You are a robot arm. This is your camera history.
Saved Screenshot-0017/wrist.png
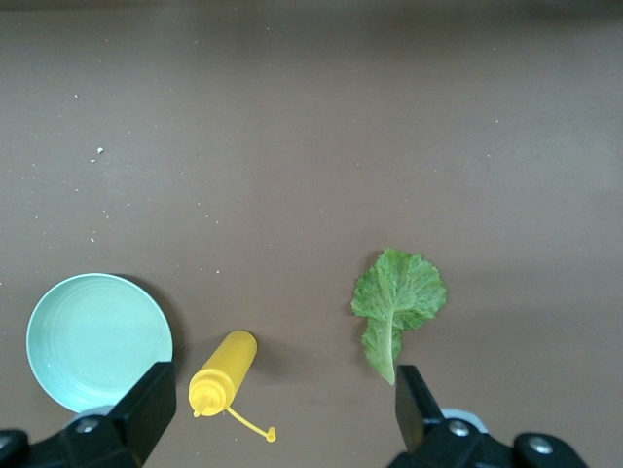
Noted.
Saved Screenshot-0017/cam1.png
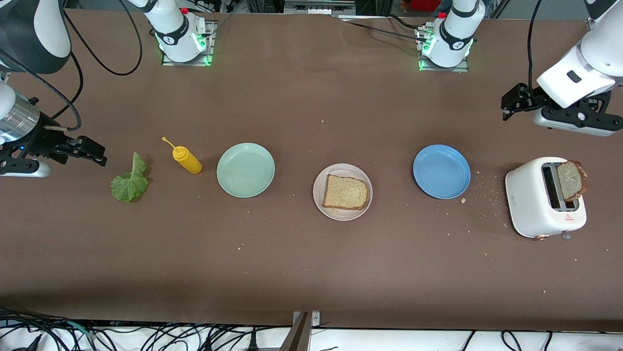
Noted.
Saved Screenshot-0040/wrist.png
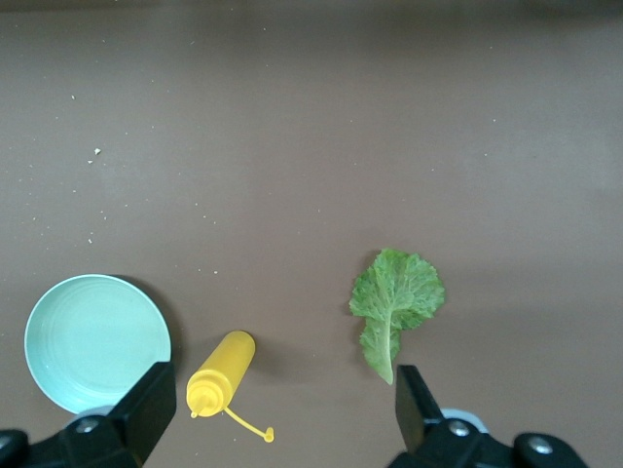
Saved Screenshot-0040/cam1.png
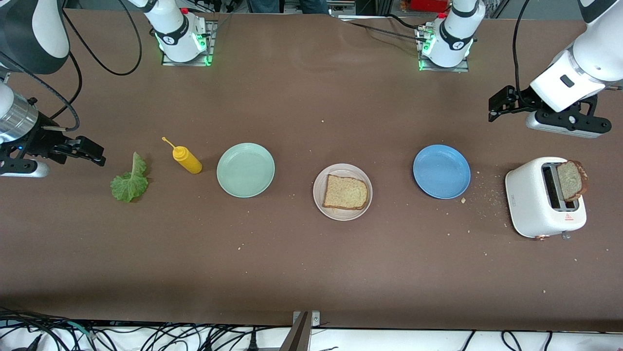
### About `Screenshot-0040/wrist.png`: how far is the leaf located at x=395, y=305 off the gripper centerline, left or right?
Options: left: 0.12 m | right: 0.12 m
right: 0.12 m

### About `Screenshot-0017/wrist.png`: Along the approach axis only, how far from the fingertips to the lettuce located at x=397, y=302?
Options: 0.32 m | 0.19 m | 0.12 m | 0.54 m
0.32 m

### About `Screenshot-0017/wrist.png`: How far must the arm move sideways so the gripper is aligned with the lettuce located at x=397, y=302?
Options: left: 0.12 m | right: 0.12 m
right: 0.12 m

